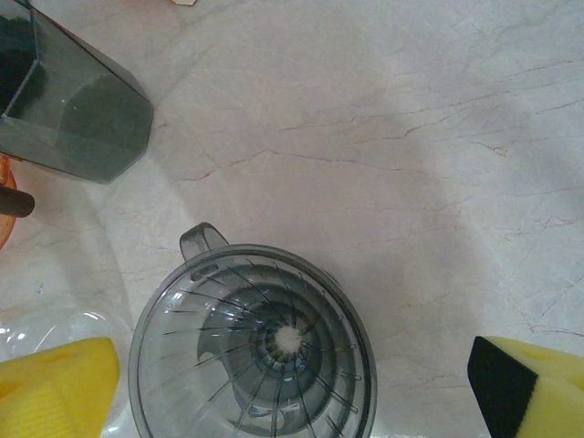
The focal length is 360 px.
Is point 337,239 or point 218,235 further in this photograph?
point 337,239

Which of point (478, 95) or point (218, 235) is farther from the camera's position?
point (478, 95)

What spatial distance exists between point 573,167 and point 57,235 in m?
0.351

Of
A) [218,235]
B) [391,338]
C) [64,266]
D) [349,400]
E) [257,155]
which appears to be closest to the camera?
[349,400]

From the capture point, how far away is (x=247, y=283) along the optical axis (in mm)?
175

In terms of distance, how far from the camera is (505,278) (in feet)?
0.657

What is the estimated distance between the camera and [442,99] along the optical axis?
8.76 inches

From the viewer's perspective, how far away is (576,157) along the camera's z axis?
0.658 ft

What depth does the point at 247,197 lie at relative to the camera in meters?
0.243

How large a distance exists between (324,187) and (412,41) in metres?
0.112

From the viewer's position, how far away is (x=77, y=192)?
0.277 meters

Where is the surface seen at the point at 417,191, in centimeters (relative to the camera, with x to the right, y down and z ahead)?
(7.9, -1.8, 21.8)

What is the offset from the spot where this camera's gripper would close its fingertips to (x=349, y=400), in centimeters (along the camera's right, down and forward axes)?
(2.4, 3.8, 5.2)

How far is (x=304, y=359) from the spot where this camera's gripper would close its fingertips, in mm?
124

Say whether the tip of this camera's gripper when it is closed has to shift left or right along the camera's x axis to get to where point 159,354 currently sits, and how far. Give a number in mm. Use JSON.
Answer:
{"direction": "left", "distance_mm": 60}

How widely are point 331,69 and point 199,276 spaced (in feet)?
0.546

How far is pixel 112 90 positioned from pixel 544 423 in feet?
0.844

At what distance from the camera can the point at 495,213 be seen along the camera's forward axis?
206 millimetres

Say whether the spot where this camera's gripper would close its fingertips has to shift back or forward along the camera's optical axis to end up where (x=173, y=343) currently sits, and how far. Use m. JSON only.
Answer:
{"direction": "forward", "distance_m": 0.076}

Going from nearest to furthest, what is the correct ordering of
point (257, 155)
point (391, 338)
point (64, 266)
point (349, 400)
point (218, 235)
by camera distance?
point (349, 400) < point (218, 235) < point (391, 338) < point (257, 155) < point (64, 266)

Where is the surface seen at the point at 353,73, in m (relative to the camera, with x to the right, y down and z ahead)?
(0.044, -0.098, 0.239)

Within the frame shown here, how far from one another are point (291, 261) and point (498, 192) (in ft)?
0.456

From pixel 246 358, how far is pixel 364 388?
8.9cm

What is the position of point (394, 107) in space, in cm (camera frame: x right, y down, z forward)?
(6.8, -7.2, 22.9)

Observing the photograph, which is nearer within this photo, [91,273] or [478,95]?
[478,95]

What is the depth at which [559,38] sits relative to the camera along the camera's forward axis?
21.2cm

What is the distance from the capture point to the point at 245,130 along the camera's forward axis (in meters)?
0.251
